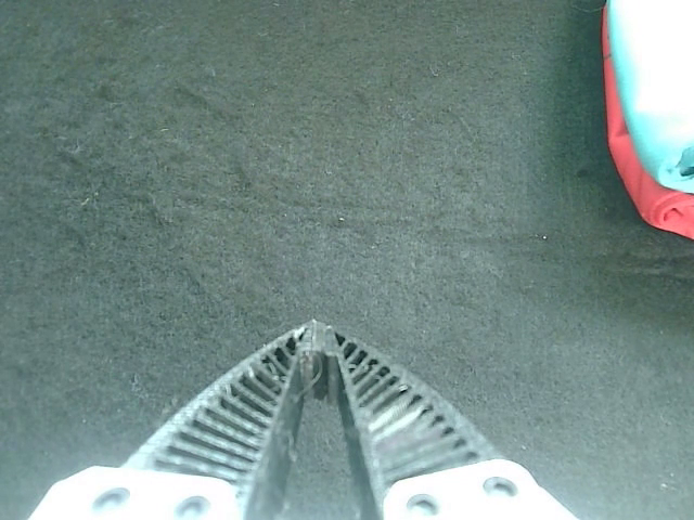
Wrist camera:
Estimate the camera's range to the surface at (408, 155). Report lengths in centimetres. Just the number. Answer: 19.6
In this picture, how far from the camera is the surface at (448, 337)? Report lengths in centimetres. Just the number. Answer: 16.9
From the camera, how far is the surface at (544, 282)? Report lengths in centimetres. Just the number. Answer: 17.6
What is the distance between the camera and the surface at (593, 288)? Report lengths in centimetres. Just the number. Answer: 17.6
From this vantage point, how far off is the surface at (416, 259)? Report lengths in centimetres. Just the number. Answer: 17.9
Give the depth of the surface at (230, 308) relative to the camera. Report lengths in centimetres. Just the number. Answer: 17.3
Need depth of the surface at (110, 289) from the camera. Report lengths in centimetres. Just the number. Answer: 17.6
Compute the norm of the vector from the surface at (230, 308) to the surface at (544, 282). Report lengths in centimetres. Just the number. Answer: 11.2
